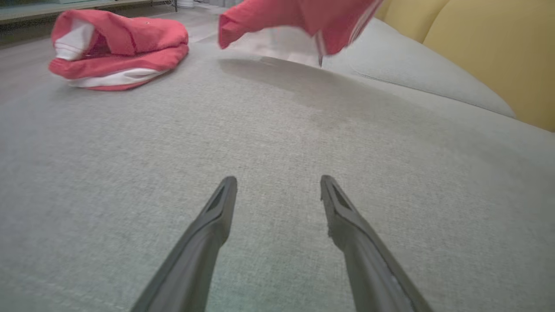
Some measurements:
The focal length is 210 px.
Pick the farther one: pixel (279, 153) or pixel (498, 134). Answer: pixel (498, 134)
Pick the farther one: pixel (290, 136) or pixel (258, 276). Answer: pixel (290, 136)
Pick the farther one: pixel (213, 86) or pixel (417, 17). Answer: pixel (417, 17)
how about pixel (98, 28), is it farther than 110 mm from the camera
(Y/N) Answer: Y.
Compute the norm of the vector from pixel (498, 134) to pixel (279, 153). Use millimeters. Answer: 331
Using depth, how far is pixel (417, 17) from pixel (213, 86)? Use millimeters. Answer: 1902
